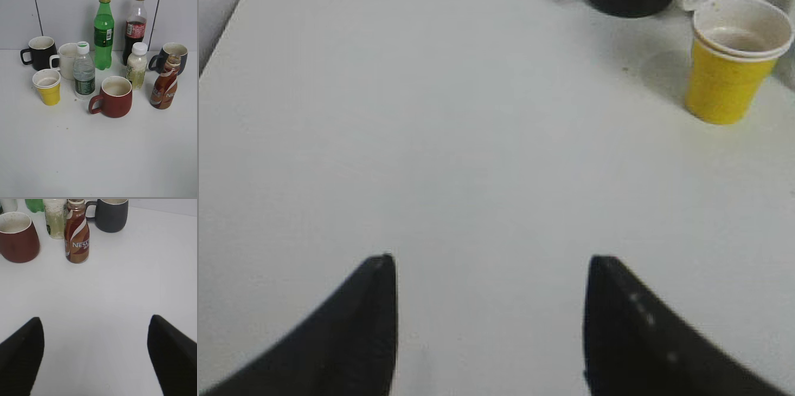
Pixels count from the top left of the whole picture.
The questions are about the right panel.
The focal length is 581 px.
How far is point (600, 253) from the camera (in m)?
0.400
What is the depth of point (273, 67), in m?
0.552
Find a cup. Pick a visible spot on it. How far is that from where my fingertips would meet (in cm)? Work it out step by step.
Where the fingertips would meet: pixel (489, 314), depth ≈ 12.0 cm
Cup: pixel (733, 58), depth ≈ 42.6 cm
Ahead = object depth - fingertip depth = 42.6 - 12.0 = 30.6 cm
Right of the fingertips ≈ 18.4 cm
Down from the fingertips ≈ -9.6 cm
Total distance = sqrt(ahead^2 + right^2 + down^2) = sqrt(30.6^2 + 18.4^2 + (-9.6)^2) = 37.0 cm
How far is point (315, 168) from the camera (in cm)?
46.3
